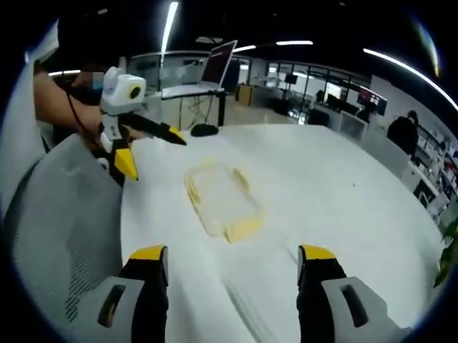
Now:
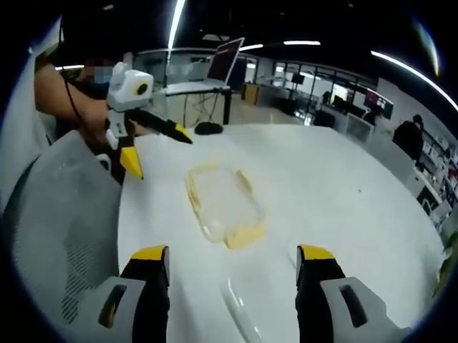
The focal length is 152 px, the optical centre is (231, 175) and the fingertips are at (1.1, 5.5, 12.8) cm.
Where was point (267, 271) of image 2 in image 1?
[266, 263]
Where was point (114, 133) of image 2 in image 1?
[108, 136]
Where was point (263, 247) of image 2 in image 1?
[262, 240]
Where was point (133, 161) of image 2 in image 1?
[128, 162]
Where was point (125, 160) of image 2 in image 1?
[120, 162]
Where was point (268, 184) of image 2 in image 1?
[264, 181]
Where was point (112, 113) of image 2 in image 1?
[106, 117]
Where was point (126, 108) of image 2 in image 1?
[119, 112]
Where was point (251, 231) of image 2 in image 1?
[249, 225]
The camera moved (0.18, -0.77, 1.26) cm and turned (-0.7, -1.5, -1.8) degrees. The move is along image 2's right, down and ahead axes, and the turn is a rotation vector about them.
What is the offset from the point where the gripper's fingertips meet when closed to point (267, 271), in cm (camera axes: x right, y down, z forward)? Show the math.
Same point in image 1: (266, 263)
Lens distortion: too large to triangulate
Estimated depth ≈ 17.6 cm
Right of the camera ≈ 5.0 cm
Down from the camera ≈ 13.5 cm
Offset = (right, down, depth) - fingertips = (5.0, 13.5, 17.6) - (1.1, 5.5, 12.8) = (3.9, 8.0, 4.8) cm
If I closed now, would that point be between the fingertips? no
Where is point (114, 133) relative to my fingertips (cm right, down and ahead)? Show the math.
Same point in image 1: (108, 136)
Lens distortion: too large to triangulate
Estimated depth ≈ 16.9 cm
Right of the camera ≈ -17.3 cm
Down from the camera ≈ -6.1 cm
Offset = (right, down, depth) - fingertips = (-17.3, -6.1, 16.9) - (1.1, 5.5, 12.8) = (-18.4, -11.6, 4.1) cm
If I closed now, would that point be between the fingertips? no
